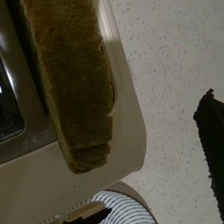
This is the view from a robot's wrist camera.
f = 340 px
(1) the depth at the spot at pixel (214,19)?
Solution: 45.1 centimetres
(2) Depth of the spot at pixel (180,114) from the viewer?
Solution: 43.1 centimetres
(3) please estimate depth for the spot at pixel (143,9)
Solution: 39.8 centimetres
